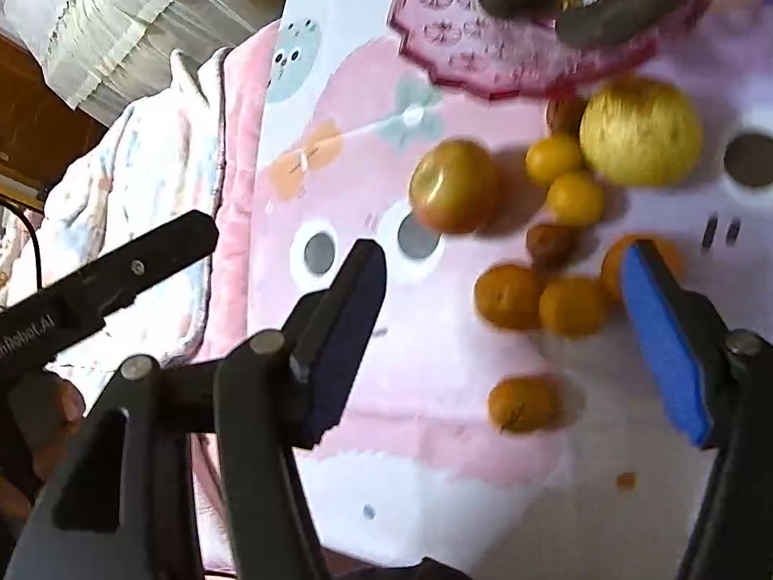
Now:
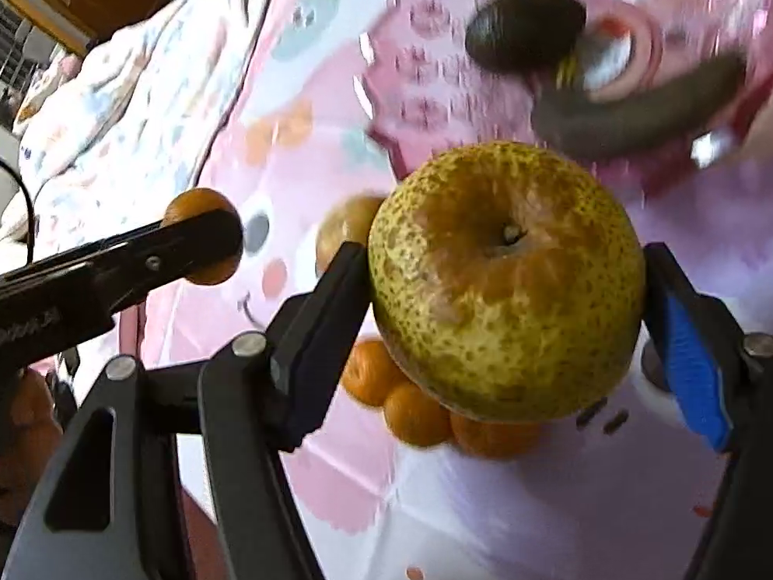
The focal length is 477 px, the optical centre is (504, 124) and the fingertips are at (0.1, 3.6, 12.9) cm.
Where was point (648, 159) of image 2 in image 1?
[670, 22]
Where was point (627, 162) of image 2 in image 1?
[657, 28]
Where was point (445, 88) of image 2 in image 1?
[472, 42]
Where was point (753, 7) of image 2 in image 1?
out of view
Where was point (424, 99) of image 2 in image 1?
[461, 52]
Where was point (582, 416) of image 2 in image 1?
[706, 238]
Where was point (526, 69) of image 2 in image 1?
[532, 10]
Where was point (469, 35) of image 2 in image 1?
out of view
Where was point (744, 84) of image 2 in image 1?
out of view
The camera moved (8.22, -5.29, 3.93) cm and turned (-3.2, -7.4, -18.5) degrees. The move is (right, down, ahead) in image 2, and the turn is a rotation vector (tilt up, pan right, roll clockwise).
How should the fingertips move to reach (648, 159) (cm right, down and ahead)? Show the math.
Same point in image 1: (670, 22)
Lens distortion: too large to triangulate
Estimated depth: about 19.3 cm
Right of the camera: about 6.1 cm
Down from the camera: about 1.5 cm
From the fingertips = (right, down, depth) - fingertips = (6.1, 1.5, 19.3) - (0.1, 3.6, 12.9) = (6.0, -2.1, 6.4) cm
Would closing now pinch that exact spot? no
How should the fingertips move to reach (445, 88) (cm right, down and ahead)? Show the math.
Same point in image 1: (472, 42)
Lens distortion: small
Corrected for the turn = (472, 42) rotated by (3.2, 7.4, 18.5) degrees = (565, 18)
Parallax in x = 565 - 445 = 120 px
Pixels from centre = 565 - 504 = 61 px
Depth = (focal length * move right - pixels from centre * move ahead) / parallax = (477 * 8.22 - 61 * 3.93) / 120 = (3920.94 - 239.73) / 120 = 3681.21 / 120 = 30.7 cm
Right of the camera = (x - centre x) * depth / focal length = (445 - 504) * 30.7 / 477 = -3.8 cm
Down from the camera = (y - centre y) * depth / focal length = (88 - 124) * 30.7 / 477 = -2.3 cm
From the fingertips = (right, down, depth) - fingertips = (-3.8, -2.3, 30.7) - (0.1, 3.6, 12.9) = (-3.9, -5.9, 17.8) cm
Would closing now pinch that exact spot? no
